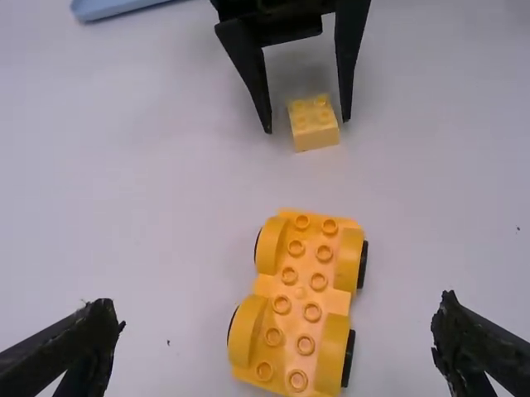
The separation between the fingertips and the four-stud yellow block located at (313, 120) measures 6.6 in.
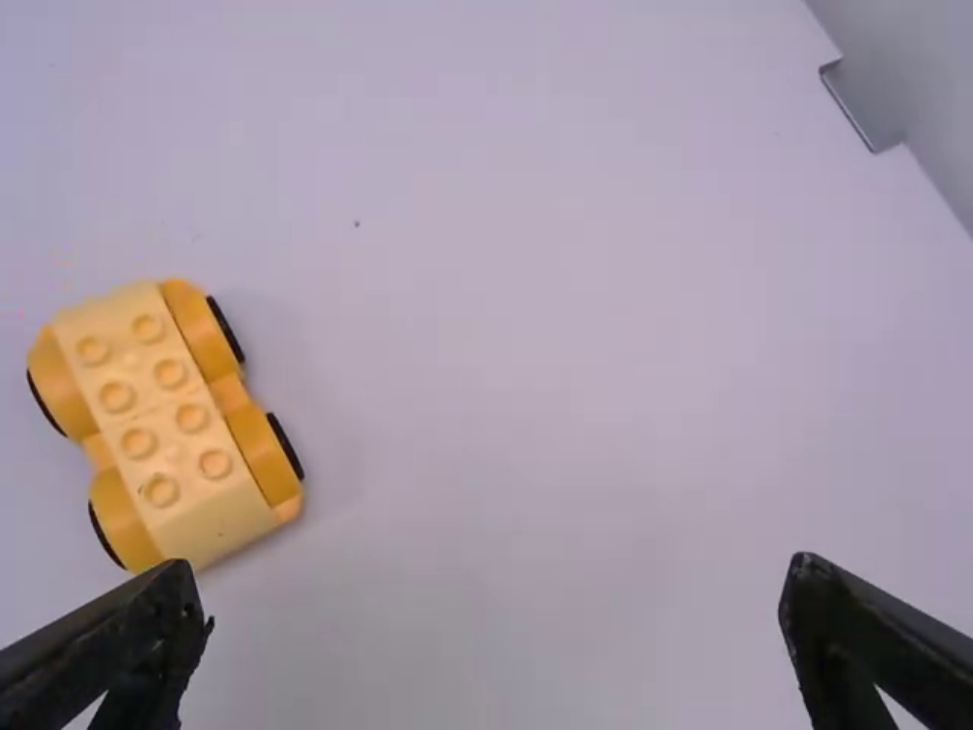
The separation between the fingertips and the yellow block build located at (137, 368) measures 5.5 in.
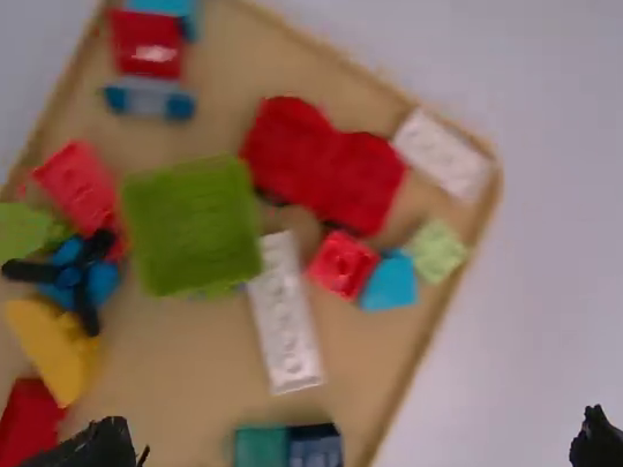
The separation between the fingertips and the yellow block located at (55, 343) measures 8.5 in.
